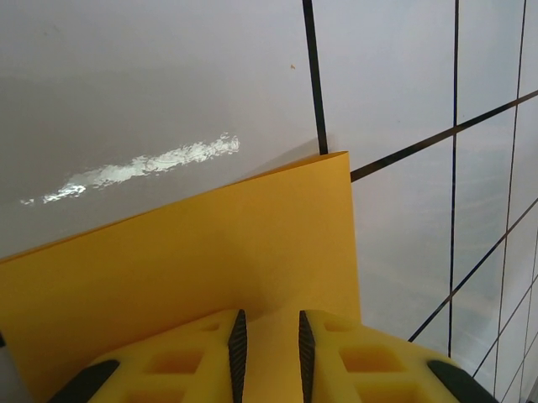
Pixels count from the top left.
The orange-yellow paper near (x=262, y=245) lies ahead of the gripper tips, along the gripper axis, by 0.01 m.
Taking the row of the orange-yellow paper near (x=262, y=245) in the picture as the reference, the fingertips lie below it.
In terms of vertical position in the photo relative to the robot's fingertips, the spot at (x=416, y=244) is further up.
